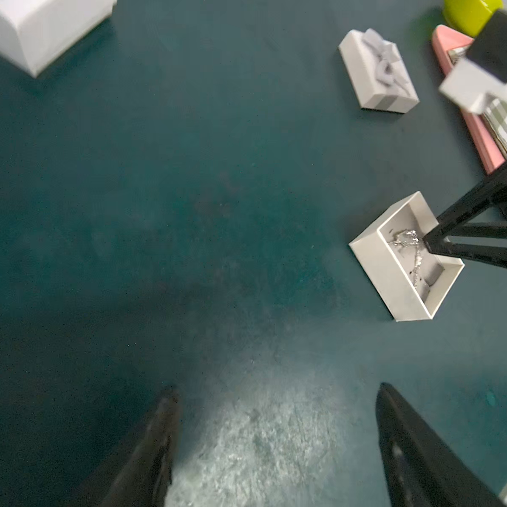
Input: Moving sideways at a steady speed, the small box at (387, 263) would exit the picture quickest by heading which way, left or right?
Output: Right.
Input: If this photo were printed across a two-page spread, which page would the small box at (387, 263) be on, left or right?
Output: Right.
